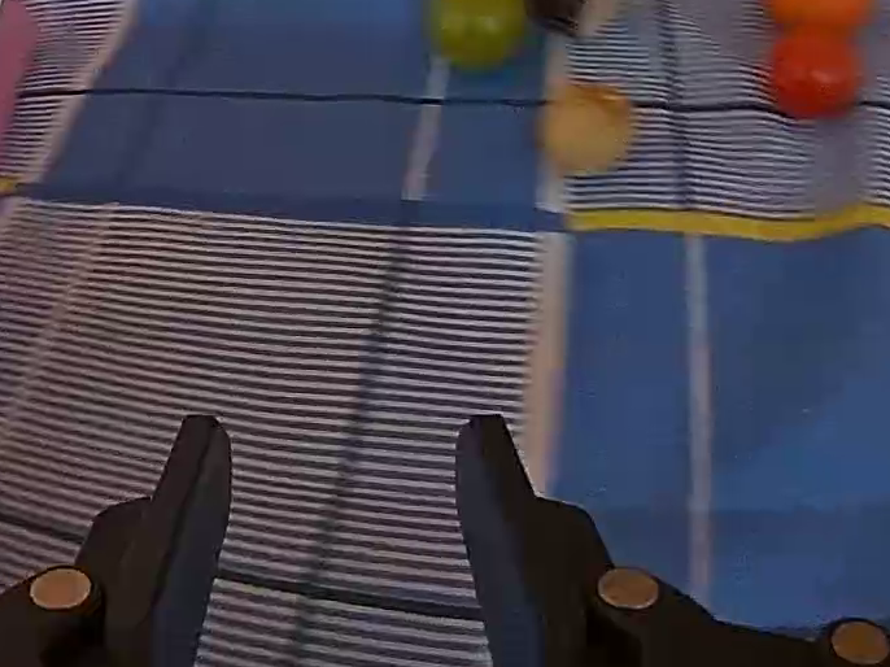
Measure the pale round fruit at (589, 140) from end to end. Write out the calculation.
True size ≈ 2.5 cm
Edge pixels: (589, 82), (589, 174)
Apparent size = 174 - 82 = 92 px
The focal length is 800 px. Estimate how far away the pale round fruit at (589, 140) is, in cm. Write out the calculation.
Depth = focal length · true size / apparent size = 800 · 2.5 / 92 = 21.7 cm
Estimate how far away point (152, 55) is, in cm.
29.2
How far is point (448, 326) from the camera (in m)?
0.20
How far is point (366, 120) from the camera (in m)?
0.25
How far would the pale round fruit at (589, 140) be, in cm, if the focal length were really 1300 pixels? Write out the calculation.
Depth = focal length · true size / apparent size = 1300 · 2.5 / 92 = 35.3 cm
